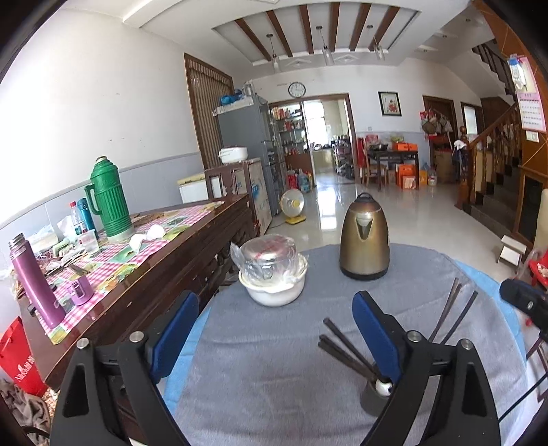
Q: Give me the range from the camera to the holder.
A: 196 mm
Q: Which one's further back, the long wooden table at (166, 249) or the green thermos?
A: The green thermos
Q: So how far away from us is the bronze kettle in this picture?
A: 495 mm
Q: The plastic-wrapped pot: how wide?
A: 146 mm
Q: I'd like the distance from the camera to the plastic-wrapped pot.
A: 470 mm
